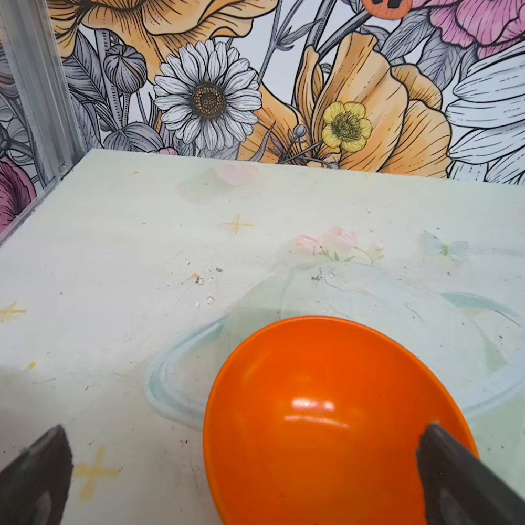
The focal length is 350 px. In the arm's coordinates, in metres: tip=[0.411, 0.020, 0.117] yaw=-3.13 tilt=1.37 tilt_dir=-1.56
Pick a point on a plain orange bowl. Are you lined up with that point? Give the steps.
Plain orange bowl: pixel (323, 404)
Spot straight below the gripper: (238, 521)
Error right in the picture ≈ 0.048 m
Error up in the picture ≈ 0.061 m
Picture right, in the arm's axes = (cos(yaw), sin(yaw)) = (cos(-3.13), sin(-3.13)) = (-1.000, -0.012)
Picture up, in the arm's axes = (-sin(yaw), cos(yaw)) = (0.012, -1.000)
Move = error right × picture right + error up × picture up = 0.048 × (-1.000, -0.012) + 0.061 × (0.012, -1.000) = (-0.047, -0.062) m
Goal = tip + move = (0.411, 0.020) + (-0.047, -0.062) = (0.364, -0.042) m
Length of the move = √((-0.047)² + (-0.062)²) = 0.078 m
Lined up (within 0.02 m)? 0.078 ≥ 0.02, so no
